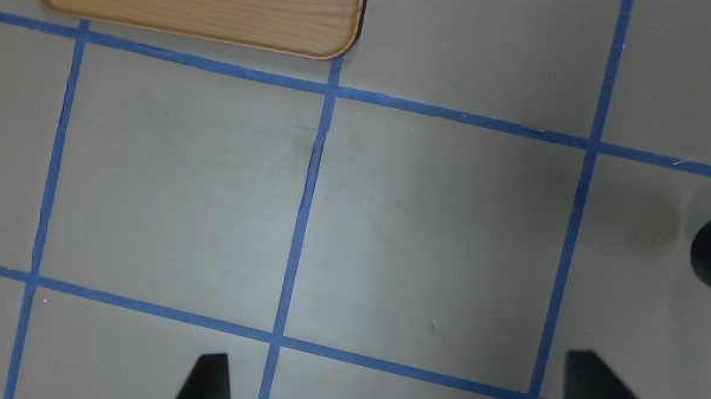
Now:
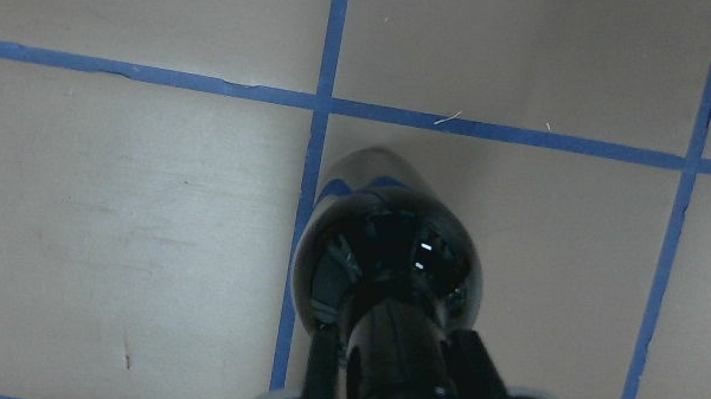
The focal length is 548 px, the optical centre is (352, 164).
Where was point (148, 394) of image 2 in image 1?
[443, 354]
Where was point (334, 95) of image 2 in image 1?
[602, 140]
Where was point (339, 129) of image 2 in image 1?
[604, 164]
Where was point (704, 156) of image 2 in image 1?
out of view
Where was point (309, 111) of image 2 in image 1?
[583, 151]
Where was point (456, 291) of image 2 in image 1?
out of view
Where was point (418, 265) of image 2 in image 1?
out of view
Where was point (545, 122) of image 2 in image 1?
out of view
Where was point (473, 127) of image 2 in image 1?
[701, 168]
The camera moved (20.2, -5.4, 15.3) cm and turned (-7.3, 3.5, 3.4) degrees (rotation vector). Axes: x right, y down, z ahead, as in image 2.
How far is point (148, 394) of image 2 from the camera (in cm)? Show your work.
In image 1: (443, 354)
Lens distortion: small
Without the rotation = (443, 354) rotated by (7.3, -3.5, -3.4) degrees = (415, 273)
Disparity in x = 415 - 148 = 267 px
Pixels from centre = 415 - 352 = 63 px
Depth = (focal length * move right - pixels from centre * move ahead) / disparity = (548 * 20.2 - 63 * 15.3) / 267 = (11069.6 - 963.9) / 267 = 10105.7 / 267 = 37.8 cm
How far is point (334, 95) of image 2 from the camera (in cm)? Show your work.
In image 1: (602, 140)
Lens distortion: small
Without the rotation = (602, 140) rotated by (7.3, -3.5, -3.4) degrees = (562, 57)
Disparity in x = 562 - 334 = 228 px
Pixels from centre = 562 - 352 = 210 px
Depth = (focal length * move right - pixels from centre * move ahead) / disparity = (548 * 20.2 - 210 * 15.3) / 228 = (11069.6 - 3213) / 228 = 7856.6 / 228 = 34.5 cm
